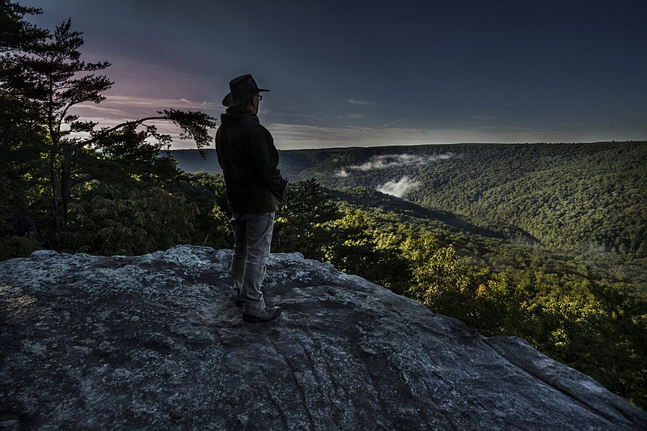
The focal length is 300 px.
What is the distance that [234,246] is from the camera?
4082mm

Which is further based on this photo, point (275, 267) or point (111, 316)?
point (275, 267)

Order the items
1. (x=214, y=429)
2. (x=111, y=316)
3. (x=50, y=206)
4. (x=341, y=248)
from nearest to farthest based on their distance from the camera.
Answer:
1. (x=214, y=429)
2. (x=111, y=316)
3. (x=50, y=206)
4. (x=341, y=248)

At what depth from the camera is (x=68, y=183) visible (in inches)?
431

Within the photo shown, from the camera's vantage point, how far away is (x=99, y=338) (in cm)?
313

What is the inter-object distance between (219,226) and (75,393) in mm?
15697

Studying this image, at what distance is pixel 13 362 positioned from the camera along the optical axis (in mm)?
2678

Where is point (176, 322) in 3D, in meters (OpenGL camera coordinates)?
(-1.78, -1.29, -3.58)

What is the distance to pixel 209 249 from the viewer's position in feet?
22.1

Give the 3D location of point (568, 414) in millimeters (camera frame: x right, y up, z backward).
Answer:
(2338, -1895, -2814)

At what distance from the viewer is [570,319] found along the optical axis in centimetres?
2328

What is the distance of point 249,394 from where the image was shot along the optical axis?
2578 mm

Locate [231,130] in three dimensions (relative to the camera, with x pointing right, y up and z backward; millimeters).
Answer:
(-1029, 951, -3311)

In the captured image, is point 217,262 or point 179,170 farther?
point 179,170

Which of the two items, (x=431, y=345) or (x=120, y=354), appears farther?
(x=431, y=345)

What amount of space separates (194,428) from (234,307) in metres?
1.98

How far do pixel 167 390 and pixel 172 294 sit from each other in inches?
76.8

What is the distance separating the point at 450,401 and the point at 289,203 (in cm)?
1795

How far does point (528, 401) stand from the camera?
2934mm

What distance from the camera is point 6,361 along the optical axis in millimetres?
2682

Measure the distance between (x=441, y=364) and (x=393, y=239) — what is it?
28740mm

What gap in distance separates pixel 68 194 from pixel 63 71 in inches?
181

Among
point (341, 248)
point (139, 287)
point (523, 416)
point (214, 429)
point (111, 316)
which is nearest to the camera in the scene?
point (214, 429)
